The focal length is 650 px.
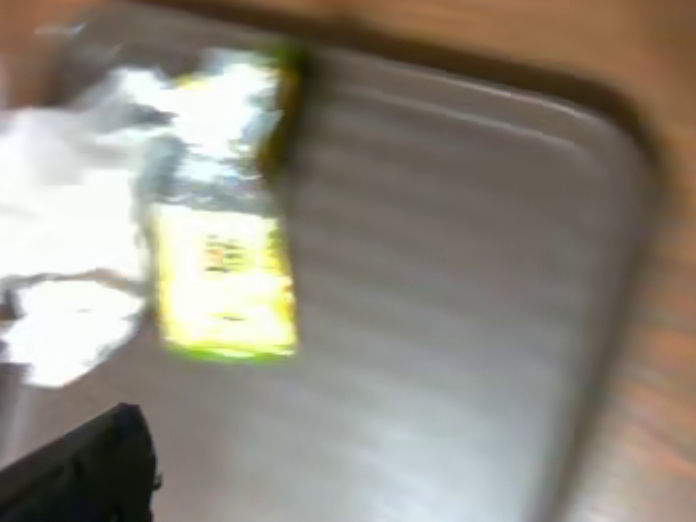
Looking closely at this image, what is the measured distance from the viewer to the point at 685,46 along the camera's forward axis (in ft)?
0.728

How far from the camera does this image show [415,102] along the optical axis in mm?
264

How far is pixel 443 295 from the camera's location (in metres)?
0.266

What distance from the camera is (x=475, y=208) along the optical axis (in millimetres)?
257

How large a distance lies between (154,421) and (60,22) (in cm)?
20.7

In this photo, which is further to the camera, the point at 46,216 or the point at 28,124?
the point at 28,124

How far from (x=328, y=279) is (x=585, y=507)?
141mm

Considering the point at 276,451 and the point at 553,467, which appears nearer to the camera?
the point at 553,467

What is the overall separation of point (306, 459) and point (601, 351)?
0.140 m

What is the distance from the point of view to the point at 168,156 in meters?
0.287

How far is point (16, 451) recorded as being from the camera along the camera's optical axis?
37.3 centimetres

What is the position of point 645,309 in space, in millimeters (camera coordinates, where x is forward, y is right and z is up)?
(235, 113, -19)

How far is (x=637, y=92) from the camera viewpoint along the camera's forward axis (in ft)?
0.757

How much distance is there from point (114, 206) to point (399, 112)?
0.124 meters

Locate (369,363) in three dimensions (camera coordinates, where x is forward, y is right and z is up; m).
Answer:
(0.283, 0.011, -0.044)

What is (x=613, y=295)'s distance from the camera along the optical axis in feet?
0.778

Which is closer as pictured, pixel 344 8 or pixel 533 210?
pixel 533 210

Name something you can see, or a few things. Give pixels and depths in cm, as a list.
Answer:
- wrapper [224, 246]: 29.5 cm
